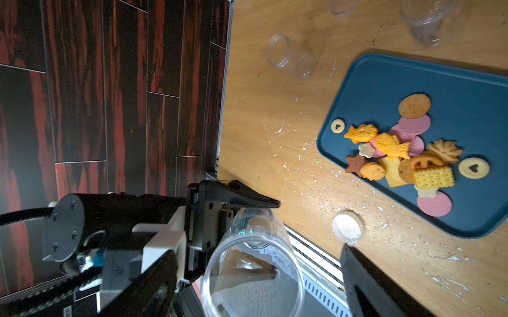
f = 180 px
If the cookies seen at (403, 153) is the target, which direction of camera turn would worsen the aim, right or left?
Left.

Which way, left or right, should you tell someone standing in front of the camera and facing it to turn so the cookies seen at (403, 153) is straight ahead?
Left.

